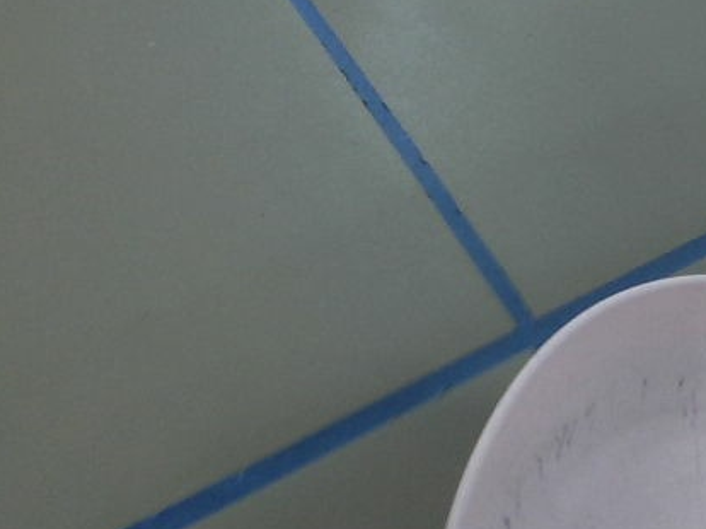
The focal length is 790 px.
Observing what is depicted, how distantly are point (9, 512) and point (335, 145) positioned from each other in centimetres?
20.9

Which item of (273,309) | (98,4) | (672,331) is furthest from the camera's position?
(98,4)

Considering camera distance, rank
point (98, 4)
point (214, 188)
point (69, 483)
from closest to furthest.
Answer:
1. point (69, 483)
2. point (214, 188)
3. point (98, 4)

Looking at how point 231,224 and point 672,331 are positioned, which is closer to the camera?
point 672,331

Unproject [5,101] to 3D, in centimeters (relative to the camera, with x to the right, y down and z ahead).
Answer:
(-16.4, -7.7, 38.1)

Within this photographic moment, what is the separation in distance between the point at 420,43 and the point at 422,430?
218mm

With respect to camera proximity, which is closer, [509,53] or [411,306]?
[411,306]

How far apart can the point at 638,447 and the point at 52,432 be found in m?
0.208

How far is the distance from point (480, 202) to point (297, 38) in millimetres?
135

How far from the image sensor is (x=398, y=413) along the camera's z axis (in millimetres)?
313

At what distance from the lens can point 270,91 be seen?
15.70 inches

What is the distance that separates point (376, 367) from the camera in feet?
1.060

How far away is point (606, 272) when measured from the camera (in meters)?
0.358

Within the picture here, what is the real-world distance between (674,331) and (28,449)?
22.9 cm

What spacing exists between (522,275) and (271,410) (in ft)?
0.416

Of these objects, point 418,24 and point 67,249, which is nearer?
point 67,249

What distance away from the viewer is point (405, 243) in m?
0.357

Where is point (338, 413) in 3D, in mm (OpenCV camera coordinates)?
(-6, 59, 311)

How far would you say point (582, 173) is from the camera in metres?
0.387

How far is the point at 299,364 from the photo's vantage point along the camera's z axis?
1.055 feet

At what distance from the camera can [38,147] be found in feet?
1.211

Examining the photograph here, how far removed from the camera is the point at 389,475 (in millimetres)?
300

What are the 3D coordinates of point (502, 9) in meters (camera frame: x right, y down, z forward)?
(0.084, -0.144, 0.447)
